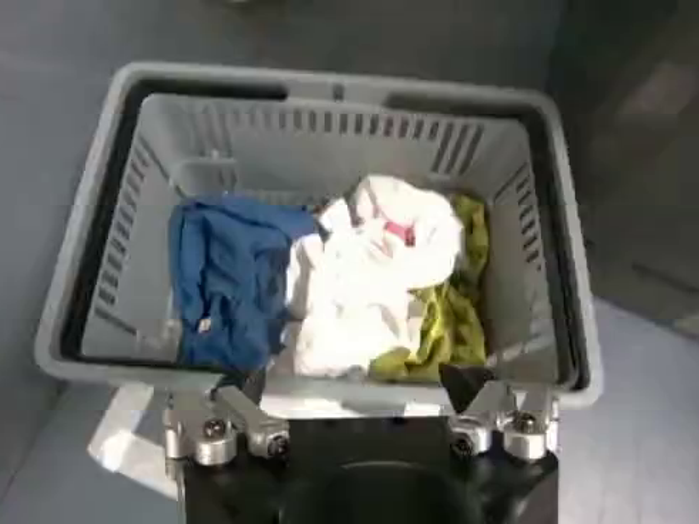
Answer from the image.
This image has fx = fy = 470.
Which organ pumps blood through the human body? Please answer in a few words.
The heart
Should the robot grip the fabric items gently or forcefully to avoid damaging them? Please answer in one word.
Gently
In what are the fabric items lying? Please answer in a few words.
A grey plastic basket
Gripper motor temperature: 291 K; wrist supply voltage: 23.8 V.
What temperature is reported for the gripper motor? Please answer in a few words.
291 K
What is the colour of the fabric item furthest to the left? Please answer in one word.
Blue
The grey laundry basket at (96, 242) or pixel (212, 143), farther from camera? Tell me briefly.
pixel (212, 143)
